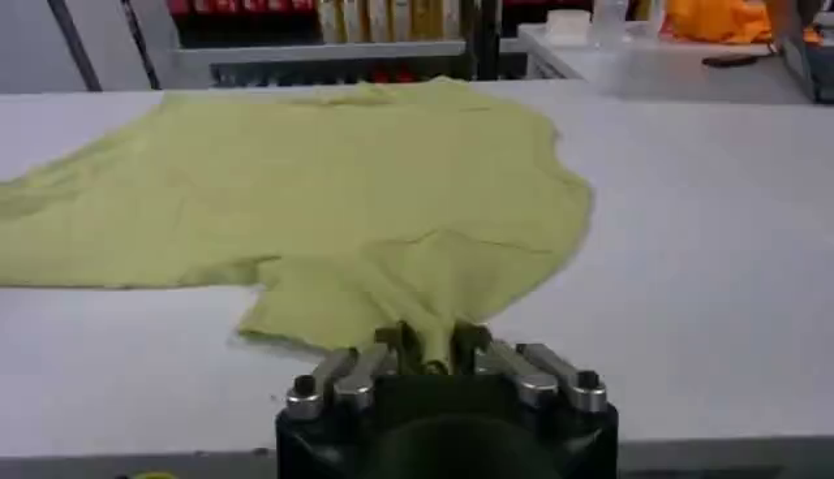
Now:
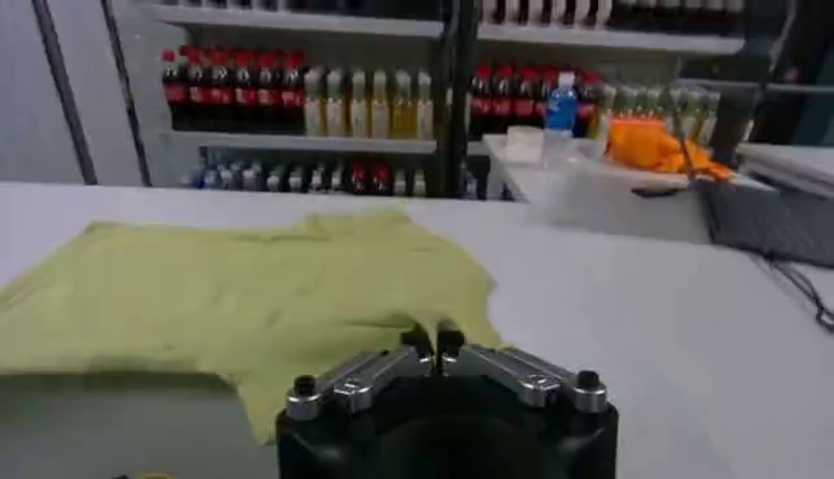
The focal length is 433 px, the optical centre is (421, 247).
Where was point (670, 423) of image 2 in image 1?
[814, 276]
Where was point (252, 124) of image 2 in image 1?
[263, 34]
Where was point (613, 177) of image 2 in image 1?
[677, 51]
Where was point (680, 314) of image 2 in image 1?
[795, 171]
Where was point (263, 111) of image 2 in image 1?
[274, 17]
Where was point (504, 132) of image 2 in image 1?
[544, 20]
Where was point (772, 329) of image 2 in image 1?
out of view
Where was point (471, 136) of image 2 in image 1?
[503, 32]
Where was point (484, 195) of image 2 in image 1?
hidden
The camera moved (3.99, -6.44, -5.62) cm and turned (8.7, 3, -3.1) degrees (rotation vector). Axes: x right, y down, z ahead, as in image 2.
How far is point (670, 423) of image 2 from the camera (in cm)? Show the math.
Match in image 1: (814, 276)
Lens distortion: small
With the camera's turn undone = (814, 276) rotated by (-8.7, -3, 3.1) degrees = (780, 361)
Disparity in x = 780 - 670 = 110 px
Pixels from centre = 780 - 421 = 359 px
Depth = (focal length · move right - pixels from centre · move ahead) / disparity = (433 · 3.99 - 359 · (-5.62)) / 110 = (1727.67 - (-2017.58)) / 110 = 3745.25 / 110 = 34.0 cm
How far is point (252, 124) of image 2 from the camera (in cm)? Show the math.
Match in image 1: (263, 34)
Lens distortion: small
With the camera's turn undone = (263, 34) rotated by (-8.7, -3, 3.1) degrees = (257, 99)
Disparity in y = 99 - 124 = -25 px
Pixels from centre = 99 - 247 = -148 px
Depth = (focal length · move down - pixels from centre · move ahead) / disparity = (433 · (-6.44) - (-148) · (-5.62)) / (-25) = (-2788.52 - 831.76) / (-25) = -3620.28 / (-25) = 144.8 cm
